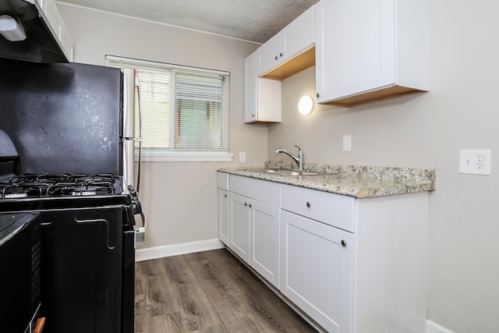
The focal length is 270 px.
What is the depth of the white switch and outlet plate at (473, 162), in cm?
132.1
